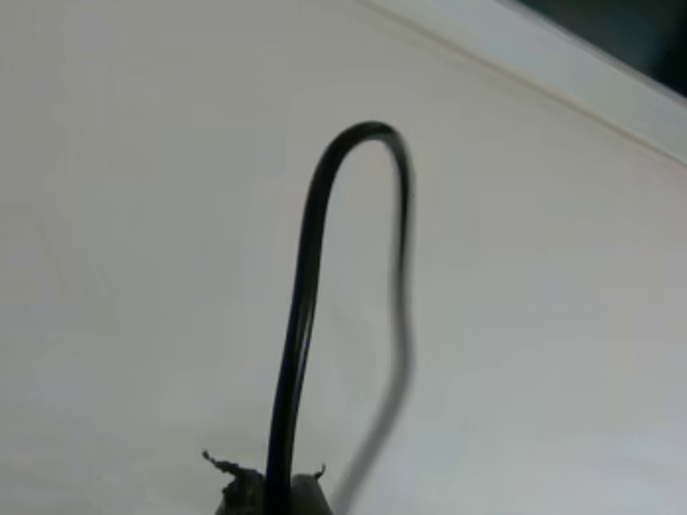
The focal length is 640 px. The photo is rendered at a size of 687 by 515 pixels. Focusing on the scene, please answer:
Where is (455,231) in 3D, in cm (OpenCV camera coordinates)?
(4.7, -1.1, 28.2)

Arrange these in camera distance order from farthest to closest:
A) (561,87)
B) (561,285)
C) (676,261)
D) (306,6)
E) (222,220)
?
(676,261), (561,285), (561,87), (222,220), (306,6)

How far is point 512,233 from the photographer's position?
29.4 centimetres

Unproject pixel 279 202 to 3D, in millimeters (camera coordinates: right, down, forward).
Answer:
(-25, -21, 245)

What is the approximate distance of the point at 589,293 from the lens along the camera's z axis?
12.93 inches

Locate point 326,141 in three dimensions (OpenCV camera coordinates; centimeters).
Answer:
(-0.7, -4.3, 24.2)

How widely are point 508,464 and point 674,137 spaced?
0.19m

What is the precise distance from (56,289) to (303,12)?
13.1cm

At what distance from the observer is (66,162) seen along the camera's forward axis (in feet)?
0.68

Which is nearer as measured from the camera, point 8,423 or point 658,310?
point 8,423

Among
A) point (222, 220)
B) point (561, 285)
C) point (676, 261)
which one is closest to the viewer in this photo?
point (222, 220)

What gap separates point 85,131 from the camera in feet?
0.67

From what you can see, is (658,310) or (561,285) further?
(658,310)

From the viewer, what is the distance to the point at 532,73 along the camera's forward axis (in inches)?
10.39

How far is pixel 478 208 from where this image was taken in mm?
281

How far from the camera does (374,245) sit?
0.27 m

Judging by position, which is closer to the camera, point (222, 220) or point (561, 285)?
point (222, 220)

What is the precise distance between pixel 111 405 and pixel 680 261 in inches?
11.30

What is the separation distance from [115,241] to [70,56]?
6.5 cm

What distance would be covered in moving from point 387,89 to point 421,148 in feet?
0.10

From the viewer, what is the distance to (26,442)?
9.73 inches

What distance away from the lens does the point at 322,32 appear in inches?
8.85

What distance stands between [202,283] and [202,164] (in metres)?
0.05
